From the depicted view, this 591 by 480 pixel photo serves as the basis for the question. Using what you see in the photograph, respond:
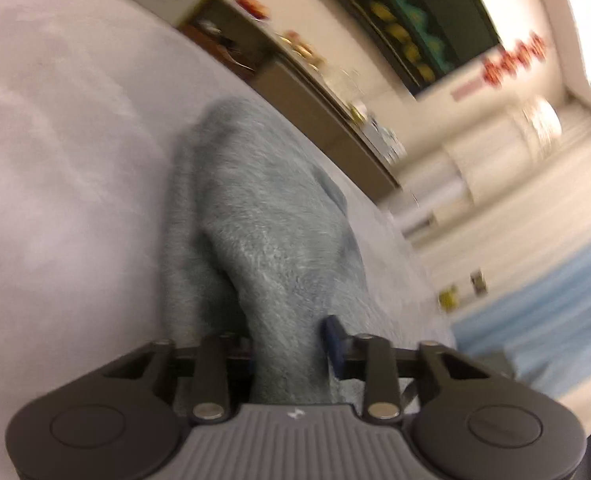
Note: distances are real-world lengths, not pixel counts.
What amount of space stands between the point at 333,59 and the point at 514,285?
185.3 centimetres

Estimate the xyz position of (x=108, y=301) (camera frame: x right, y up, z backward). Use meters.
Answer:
(-0.094, -0.030, -0.123)

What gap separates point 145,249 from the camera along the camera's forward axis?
15.7 centimetres

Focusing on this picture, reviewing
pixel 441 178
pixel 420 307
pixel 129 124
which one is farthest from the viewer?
pixel 441 178

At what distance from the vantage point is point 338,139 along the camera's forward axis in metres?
1.610

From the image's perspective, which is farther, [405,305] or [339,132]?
[339,132]

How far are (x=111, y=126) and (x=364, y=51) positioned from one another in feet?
5.953

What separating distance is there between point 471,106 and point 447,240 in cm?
107.3

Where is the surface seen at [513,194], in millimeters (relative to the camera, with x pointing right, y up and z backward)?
(1605, 365, -1716)

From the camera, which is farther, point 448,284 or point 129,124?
point 448,284

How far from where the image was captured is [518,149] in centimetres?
159.2

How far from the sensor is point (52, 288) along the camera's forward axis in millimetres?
101

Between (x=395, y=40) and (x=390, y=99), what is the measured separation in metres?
0.464

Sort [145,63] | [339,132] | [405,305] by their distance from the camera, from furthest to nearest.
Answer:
[339,132] → [405,305] → [145,63]

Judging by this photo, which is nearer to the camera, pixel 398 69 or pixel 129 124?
pixel 129 124

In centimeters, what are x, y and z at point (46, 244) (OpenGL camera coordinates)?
(-12.4, 0.0, -10.7)

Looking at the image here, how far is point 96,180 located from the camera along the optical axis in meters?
0.150

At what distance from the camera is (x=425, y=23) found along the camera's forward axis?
1.263 metres

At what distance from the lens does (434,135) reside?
6.495 feet

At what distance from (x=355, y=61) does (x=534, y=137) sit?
1422 millimetres

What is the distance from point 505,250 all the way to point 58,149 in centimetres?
221.5

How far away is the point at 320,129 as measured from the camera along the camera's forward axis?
61.24 inches

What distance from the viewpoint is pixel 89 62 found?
181 millimetres
